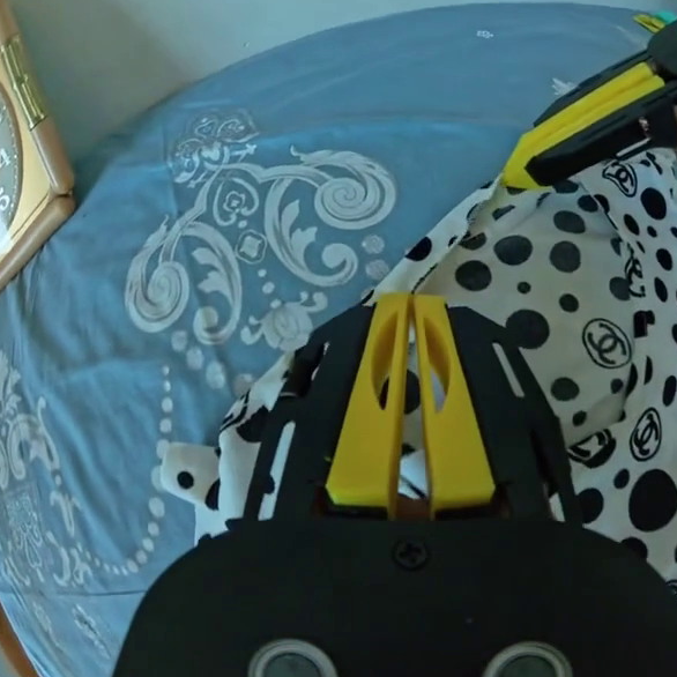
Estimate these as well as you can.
How distant is the surface at (461,166) from the blue bedspread at (453,91)?
141 millimeters
Depth estimate for the blue bedspread at (453,91), please.
309 millimeters
I'm trying to figure out if the surface at (453,32) or the surface at (395,164) is closer to the camera. Which?
the surface at (395,164)
What is the distance between the camera and the surface at (536,67)?
304 millimeters
Tell me: the surface at (223,314) or the surface at (433,38), which is nearer the camera?
the surface at (223,314)
How far is the surface at (461,166) from me, looking through this camera?
273 millimeters
The surface at (666,164) is how far from the camera?
197 millimeters
